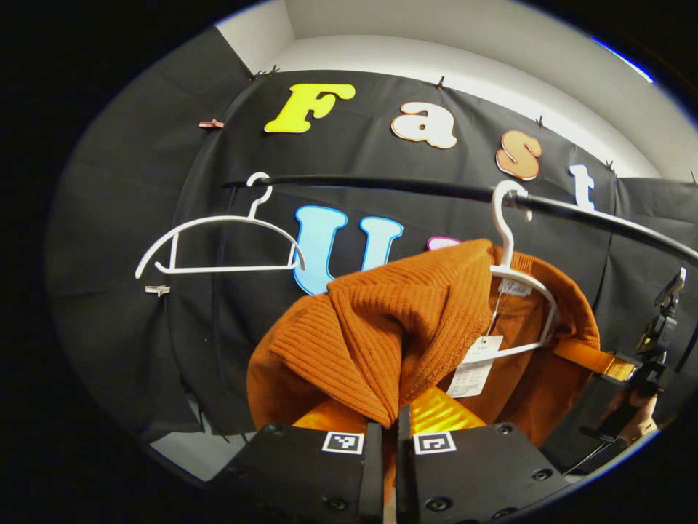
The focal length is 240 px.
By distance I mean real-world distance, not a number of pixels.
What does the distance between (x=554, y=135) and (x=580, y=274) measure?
2.343 feet

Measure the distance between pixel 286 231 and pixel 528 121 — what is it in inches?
43.38

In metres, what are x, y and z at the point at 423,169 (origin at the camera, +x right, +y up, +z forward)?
(0.227, 0.338, 0.664)

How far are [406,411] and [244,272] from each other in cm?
75.9

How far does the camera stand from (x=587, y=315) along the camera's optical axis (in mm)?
117

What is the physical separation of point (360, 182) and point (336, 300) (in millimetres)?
195

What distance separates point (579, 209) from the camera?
0.129 meters

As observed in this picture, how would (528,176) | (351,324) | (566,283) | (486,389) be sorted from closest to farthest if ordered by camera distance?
(351,324) < (566,283) < (486,389) < (528,176)

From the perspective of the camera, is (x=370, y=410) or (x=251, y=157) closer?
(x=370, y=410)

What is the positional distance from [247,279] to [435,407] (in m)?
0.758

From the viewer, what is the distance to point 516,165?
24.20 inches

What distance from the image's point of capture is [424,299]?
11.0cm

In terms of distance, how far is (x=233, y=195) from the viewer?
44.7 cm

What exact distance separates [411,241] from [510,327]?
0.528m

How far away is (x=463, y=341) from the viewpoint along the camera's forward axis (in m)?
0.099

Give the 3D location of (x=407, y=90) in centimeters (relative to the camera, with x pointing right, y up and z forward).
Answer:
(18.6, 77.2, 66.0)

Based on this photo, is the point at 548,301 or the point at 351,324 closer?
the point at 351,324

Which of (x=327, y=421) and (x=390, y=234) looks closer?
(x=327, y=421)

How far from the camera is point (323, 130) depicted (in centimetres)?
69.4

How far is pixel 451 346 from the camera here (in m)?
0.098

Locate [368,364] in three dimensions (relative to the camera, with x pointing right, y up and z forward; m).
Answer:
(0.007, -0.052, 0.096)

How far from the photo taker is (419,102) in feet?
2.150

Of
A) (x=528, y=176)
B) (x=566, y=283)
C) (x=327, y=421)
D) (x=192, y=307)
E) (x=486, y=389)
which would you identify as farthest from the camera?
(x=192, y=307)
